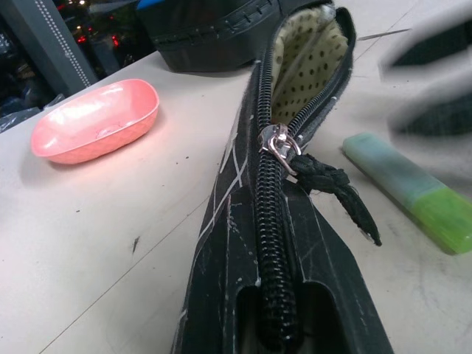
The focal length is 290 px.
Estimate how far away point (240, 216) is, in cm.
7.0
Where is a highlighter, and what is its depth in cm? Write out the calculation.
Position in the image: (416, 193)
Edge pixels: (397, 206), (428, 172)
Size in the image = √((428 − 397)² + (206 − 172)²) = 46 px
Real size ≈ 2.7 cm
Depth = focal length × real size / size in the image = 290 × 2.7 / 46 = 17.0 cm
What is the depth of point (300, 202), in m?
0.07
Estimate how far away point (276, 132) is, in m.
0.09
